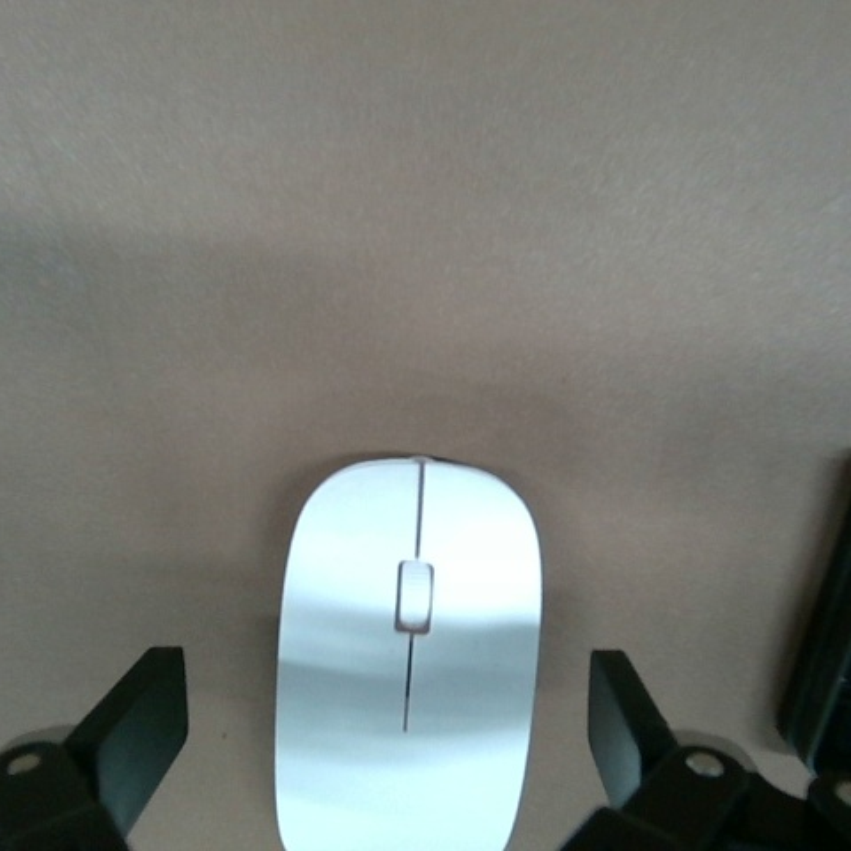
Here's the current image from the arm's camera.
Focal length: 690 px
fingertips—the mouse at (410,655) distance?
3.0cm
